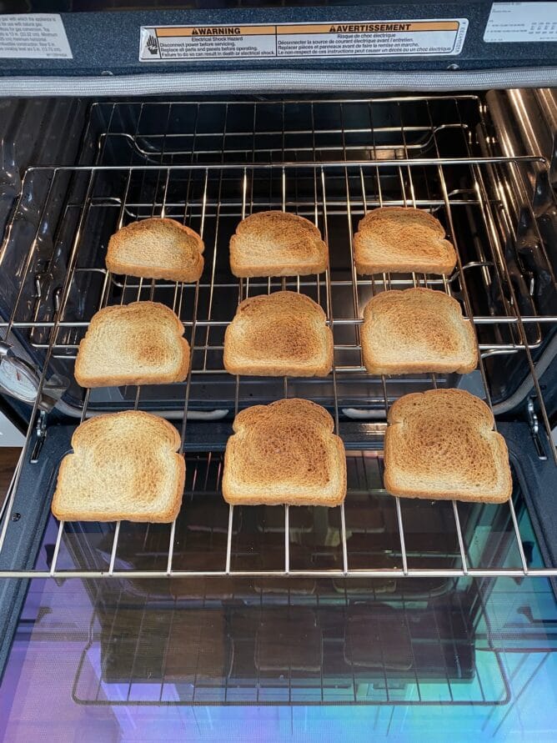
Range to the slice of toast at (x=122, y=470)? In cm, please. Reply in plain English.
The slice of toast at (x=122, y=470) lies at roughly 78 cm from the camera.
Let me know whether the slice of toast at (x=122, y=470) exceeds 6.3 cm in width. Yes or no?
Yes
